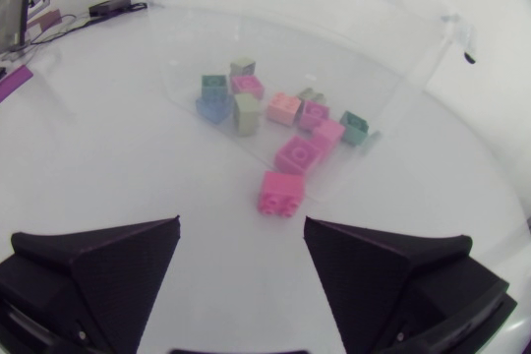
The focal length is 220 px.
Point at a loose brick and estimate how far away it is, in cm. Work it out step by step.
Location: (281, 192)
Edges: (259, 191), (303, 198)
Span in pixels = sqrt((303 - 259)^2 + (198 - 191)^2) = 45 px
Actual span: about 3.3 cm
Depth = focal length * actual span / span in pixels = 220 * 3.3 / 45 = 16.1 cm
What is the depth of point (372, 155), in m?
0.241
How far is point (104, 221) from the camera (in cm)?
16.0
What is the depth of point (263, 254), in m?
0.161
